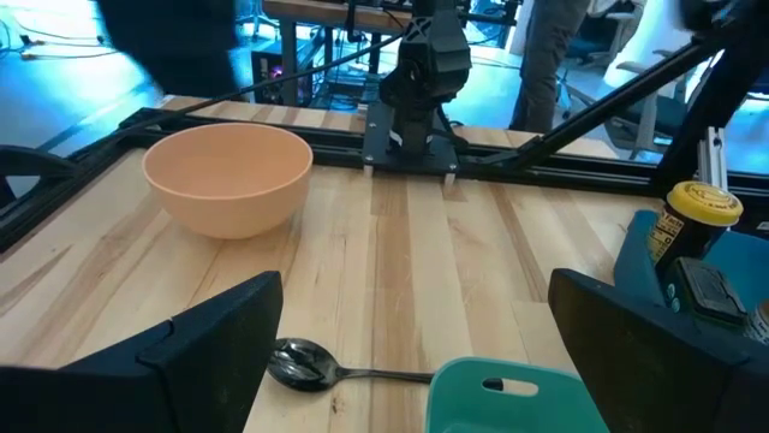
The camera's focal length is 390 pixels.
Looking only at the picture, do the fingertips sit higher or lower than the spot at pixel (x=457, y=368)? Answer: In the picture, the fingertips appear higher than the spot at pixel (x=457, y=368).
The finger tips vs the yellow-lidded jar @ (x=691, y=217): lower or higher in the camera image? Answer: In the camera image, the finger tips appear lower than the yellow-lidded jar @ (x=691, y=217).
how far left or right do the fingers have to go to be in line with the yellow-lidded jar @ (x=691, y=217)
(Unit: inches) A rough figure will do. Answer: Best guess: 9 in right.
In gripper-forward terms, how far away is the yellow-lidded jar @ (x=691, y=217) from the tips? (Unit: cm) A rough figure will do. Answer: 20 cm or so.
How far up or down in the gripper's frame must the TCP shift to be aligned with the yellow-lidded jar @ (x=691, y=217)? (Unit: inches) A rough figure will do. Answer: The gripper should go 2 in down.
